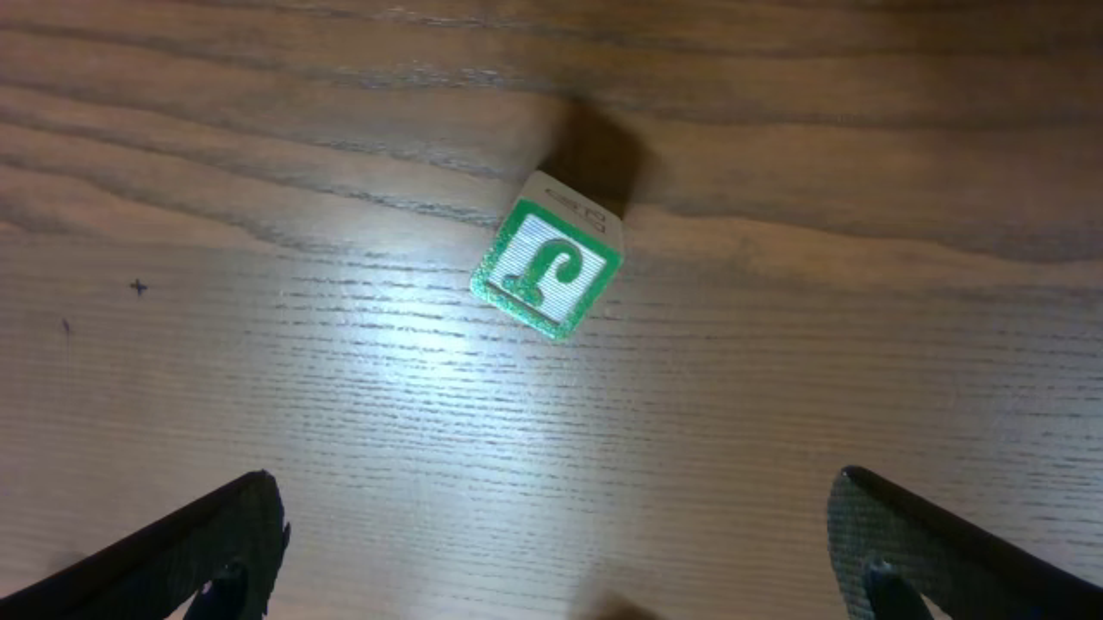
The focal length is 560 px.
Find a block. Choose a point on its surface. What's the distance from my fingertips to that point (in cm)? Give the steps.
Where the fingertips would meet: pixel (545, 512), depth ≈ 9.5 cm
Block: pixel (554, 259), depth ≈ 13.8 cm
Ahead = object depth - fingertip depth = 13.8 - 9.5 = 4.3 cm
Right of the fingertips ≈ 0.2 cm
Down from the fingertips ≈ -4.7 cm
Total distance = √(ahead² + right² + down²) = √(4.3² + 0.2² + (-4.7)²) = 6.4 cm
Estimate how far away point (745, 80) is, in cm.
14.3
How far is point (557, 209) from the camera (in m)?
0.14
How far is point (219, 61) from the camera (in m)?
0.15
